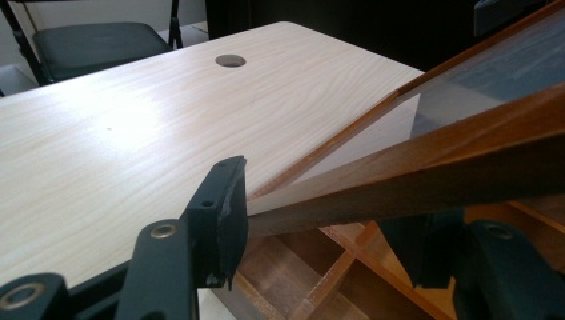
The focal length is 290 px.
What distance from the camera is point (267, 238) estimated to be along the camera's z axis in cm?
23.7

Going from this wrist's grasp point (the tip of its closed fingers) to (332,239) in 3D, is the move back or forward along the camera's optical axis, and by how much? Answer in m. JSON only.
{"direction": "forward", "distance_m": 0.072}

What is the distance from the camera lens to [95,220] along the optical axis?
233mm

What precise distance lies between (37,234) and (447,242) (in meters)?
0.28

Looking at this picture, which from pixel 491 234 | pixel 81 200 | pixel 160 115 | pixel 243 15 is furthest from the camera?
pixel 243 15

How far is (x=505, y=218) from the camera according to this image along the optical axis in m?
0.23

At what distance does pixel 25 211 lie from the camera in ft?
0.77

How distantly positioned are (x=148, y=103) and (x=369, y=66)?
375mm

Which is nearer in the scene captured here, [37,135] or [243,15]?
[37,135]

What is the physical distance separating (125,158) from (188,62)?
227 millimetres

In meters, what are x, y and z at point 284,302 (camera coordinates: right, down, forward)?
(0.001, 0.099, 0.202)

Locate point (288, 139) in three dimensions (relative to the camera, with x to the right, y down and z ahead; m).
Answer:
(0.007, -0.024, 0.338)

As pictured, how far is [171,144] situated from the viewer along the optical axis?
0.31m

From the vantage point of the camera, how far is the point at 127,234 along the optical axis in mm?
228

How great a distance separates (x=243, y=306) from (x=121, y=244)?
116 mm

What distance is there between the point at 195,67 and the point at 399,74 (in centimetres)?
34.6

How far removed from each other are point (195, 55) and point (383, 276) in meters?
0.44

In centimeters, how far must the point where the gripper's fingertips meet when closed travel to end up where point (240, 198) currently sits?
3.5

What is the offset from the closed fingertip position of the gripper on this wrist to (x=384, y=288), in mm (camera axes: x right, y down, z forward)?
(51, 69, 59)

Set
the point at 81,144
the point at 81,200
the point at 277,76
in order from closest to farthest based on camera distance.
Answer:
1. the point at 81,200
2. the point at 81,144
3. the point at 277,76

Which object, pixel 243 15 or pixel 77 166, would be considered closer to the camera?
pixel 77 166

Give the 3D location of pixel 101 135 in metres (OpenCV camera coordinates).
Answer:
(-0.194, -0.027, 0.308)

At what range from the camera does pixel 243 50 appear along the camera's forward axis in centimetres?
50.9

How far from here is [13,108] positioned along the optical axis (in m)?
0.33

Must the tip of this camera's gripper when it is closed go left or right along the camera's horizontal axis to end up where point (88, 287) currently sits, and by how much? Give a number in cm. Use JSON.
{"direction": "left", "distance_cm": 5.0}

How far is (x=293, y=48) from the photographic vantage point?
54.0 cm

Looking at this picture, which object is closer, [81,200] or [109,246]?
[109,246]
